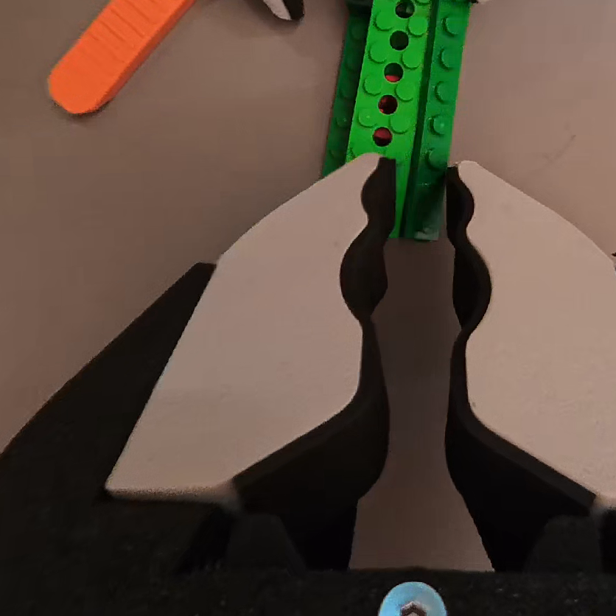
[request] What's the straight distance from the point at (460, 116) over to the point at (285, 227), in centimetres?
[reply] approx 7.5 centimetres
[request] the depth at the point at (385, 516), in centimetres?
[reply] It's 17.3 centimetres away.
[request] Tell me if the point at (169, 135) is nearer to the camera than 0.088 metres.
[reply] no
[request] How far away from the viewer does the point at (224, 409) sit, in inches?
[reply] Approximately 3.0 inches.
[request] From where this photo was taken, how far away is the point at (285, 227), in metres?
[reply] It's roughly 0.104 metres from the lens.
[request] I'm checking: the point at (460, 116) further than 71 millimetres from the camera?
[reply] yes
